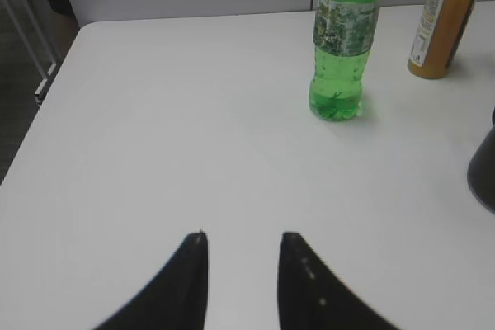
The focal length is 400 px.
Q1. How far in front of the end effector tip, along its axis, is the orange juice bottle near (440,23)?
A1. 15.1 in

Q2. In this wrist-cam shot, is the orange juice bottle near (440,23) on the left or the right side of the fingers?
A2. right

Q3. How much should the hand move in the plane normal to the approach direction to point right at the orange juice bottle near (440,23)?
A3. right 9.0 in and up 2.0 in

